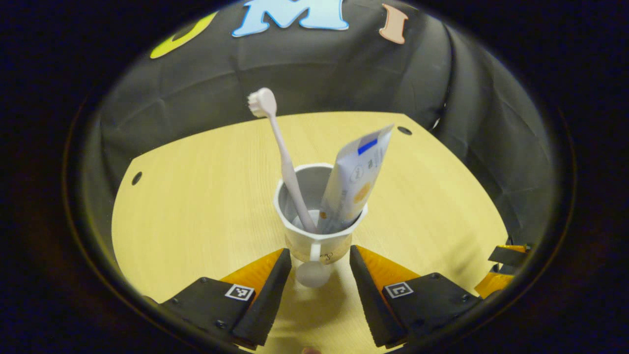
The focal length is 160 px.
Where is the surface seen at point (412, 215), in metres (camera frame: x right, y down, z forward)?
(0.158, 0.063, 0.217)

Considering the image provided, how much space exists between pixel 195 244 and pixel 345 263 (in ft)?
0.707

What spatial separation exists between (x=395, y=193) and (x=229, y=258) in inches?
10.79

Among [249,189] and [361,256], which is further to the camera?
[249,189]

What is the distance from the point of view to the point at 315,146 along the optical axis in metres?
0.305

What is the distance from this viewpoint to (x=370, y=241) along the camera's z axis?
0.188 meters

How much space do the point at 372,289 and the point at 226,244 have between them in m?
0.188

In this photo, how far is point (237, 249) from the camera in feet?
0.553

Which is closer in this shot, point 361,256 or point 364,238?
point 361,256

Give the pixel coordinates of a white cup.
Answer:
(314, 241)

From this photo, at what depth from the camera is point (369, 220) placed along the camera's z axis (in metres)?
0.206

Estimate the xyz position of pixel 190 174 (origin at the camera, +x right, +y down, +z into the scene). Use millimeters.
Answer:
(-248, -15, 240)

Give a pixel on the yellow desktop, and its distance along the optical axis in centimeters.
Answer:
(196,206), 20.1 centimeters

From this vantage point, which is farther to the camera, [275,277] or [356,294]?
[356,294]

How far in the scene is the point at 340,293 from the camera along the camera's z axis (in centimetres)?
14.8

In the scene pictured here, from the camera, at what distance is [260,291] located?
6.3 centimetres

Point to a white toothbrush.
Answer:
(280, 147)

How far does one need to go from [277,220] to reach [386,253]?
0.162m

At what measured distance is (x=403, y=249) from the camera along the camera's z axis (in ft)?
0.613

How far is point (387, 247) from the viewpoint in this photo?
0.186m
